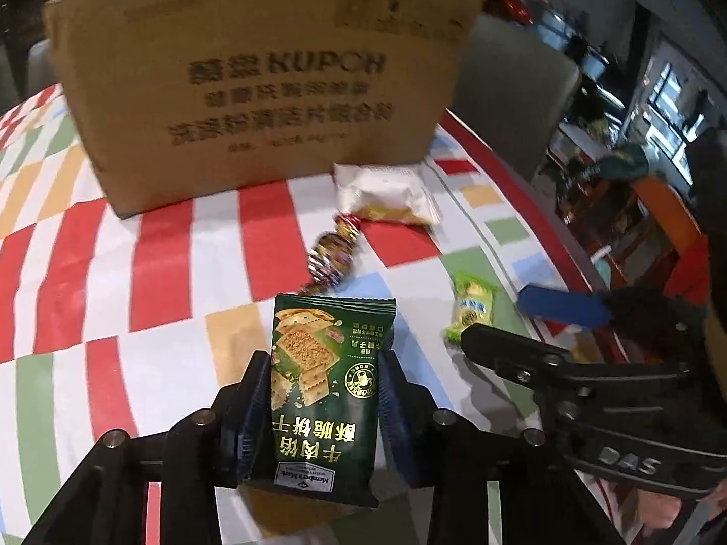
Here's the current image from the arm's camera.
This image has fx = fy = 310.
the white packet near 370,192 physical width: 0.03 metres
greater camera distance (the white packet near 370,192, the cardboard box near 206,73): the white packet
